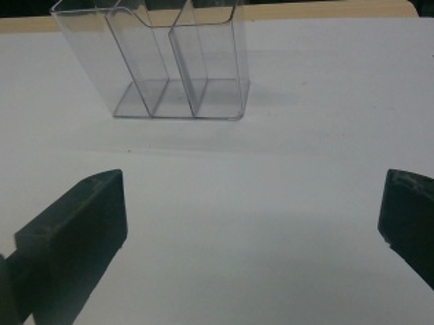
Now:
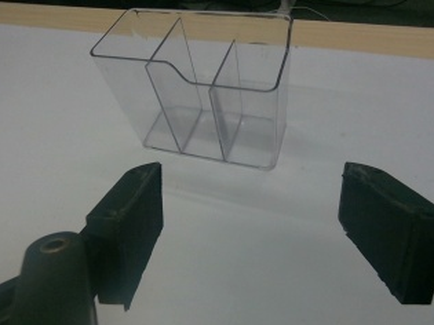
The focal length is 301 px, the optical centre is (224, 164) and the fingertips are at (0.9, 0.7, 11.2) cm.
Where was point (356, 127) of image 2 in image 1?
[315, 76]
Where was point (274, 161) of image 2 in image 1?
[242, 111]
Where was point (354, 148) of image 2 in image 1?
[316, 92]
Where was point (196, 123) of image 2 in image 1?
[164, 89]
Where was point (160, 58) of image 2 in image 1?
[118, 8]
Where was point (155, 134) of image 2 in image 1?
[125, 104]
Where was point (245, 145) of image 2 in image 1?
[213, 102]
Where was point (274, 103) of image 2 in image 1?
[231, 40]
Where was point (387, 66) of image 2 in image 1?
[337, 26]
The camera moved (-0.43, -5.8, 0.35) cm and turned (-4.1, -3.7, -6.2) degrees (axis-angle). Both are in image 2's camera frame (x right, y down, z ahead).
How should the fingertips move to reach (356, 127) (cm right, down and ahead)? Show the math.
Same point in image 1: (315, 76)
Lens distortion: small
With the camera's turn undone = (315, 76) rotated by (4.1, 3.7, 6.2) degrees = (350, 62)
Parallax in y = 62 - 127 = -65 px
Pixels from centre = 62 - 164 = -102 px
Depth = (focal length · move down - pixels from centre · move ahead) / parallax = (301 · (-5.8) - (-102) · 0.35) / (-65) = (-1745.8 - (-35.7)) / (-65) = -1710.1 / (-65) = 26.3 cm
Right of the camera = (x - centre x) · depth / focal length = (356 - 224) · 26.3 / 301 = 11.5 cm
Down from the camera = (y - centre y) · depth / focal length = (127 - 164) · 26.3 / 301 = -3.2 cm
Offset = (right, down, depth) - fingertips = (11.5, -3.2, 26.3) - (0.9, 0.7, 11.2) = (10.6, -3.9, 15.1) cm
Is that point where the fingertips would close? no
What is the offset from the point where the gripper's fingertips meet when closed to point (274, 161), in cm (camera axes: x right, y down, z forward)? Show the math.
Same point in image 1: (242, 111)
Lens distortion: small
With the camera's turn undone = (242, 111) rotated by (4.1, 3.7, 6.2) degrees = (269, 91)
Parallax in y = 91 - 161 = -70 px
Pixels from centre = 91 - 164 = -73 px
Depth = (focal length · move down - pixels from centre · move ahead) / parallax = (301 · (-5.8) - (-73) · 0.35) / (-70) = (-1745.8 - (-25.55)) / (-70) = -1720.25 / (-70) = 24.6 cm
Right of the camera = (x - centre x) · depth / focal length = (274 - 224) · 24.6 / 301 = 4.1 cm
Down from the camera = (y - centre y) · depth / focal length = (161 - 164) · 24.6 / 301 = -0.2 cm
Offset = (right, down, depth) - fingertips = (4.1, -0.2, 24.6) - (0.9, 0.7, 11.2) = (3.2, -0.9, 13.4) cm
Is that point where the fingertips would close? no
